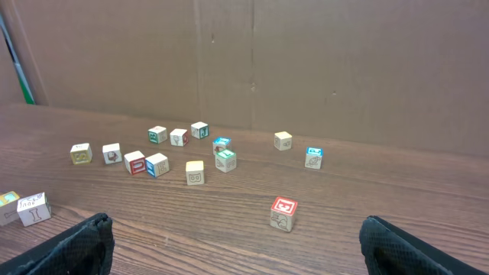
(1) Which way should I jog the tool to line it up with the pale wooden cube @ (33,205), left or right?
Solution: left
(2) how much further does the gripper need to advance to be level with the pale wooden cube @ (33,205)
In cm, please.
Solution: around 19.4 cm
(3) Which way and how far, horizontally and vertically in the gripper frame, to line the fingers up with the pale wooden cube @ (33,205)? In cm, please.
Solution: left: 29.0 cm and down: 15.7 cm
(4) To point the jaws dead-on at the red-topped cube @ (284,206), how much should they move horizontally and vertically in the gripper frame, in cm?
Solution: right: 5.6 cm and down: 15.4 cm
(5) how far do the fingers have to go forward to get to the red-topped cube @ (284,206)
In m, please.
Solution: around 0.194 m
